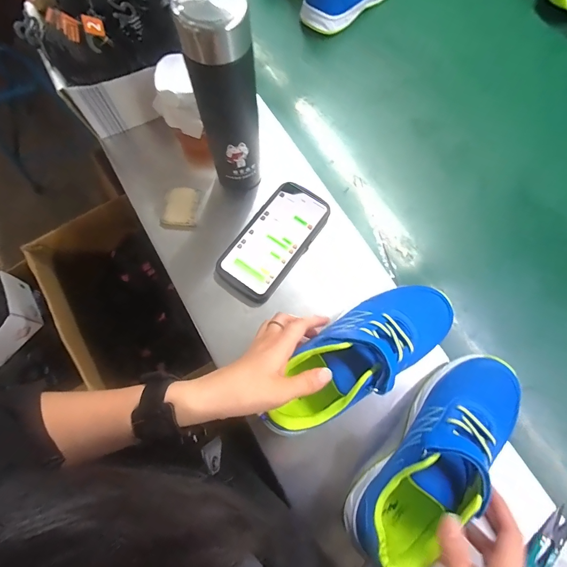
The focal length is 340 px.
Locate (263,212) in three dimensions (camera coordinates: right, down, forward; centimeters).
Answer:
(-2.6, -9.4, 45.4)

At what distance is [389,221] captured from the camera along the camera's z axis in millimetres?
491

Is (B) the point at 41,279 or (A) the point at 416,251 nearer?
(A) the point at 416,251

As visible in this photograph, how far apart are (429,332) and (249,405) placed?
209 millimetres

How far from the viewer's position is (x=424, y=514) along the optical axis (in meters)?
0.34

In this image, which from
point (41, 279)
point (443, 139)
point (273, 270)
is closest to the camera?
point (273, 270)

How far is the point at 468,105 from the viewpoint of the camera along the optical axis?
524 millimetres

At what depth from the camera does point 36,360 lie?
90.5 cm

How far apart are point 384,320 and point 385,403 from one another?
0.19m

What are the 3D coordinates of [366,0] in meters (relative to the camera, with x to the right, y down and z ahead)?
(0.138, -0.472, 0.576)

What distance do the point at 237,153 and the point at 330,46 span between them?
12.50 inches

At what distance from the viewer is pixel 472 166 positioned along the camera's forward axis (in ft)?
1.66

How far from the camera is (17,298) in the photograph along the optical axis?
2.862 feet

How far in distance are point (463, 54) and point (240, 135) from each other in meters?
0.43

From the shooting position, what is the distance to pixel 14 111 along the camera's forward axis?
1.03 metres

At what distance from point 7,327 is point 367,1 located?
1020mm

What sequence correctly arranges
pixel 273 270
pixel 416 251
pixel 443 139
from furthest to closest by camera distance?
pixel 443 139, pixel 416 251, pixel 273 270

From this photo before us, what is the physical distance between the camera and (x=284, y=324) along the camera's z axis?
0.36m

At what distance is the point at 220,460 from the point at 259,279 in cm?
20.2

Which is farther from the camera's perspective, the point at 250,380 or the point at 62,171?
the point at 62,171

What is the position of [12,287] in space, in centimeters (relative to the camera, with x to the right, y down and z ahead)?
(-69.6, 1.0, 88.5)

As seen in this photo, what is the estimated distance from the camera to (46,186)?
4.136 ft

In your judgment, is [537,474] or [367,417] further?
[367,417]
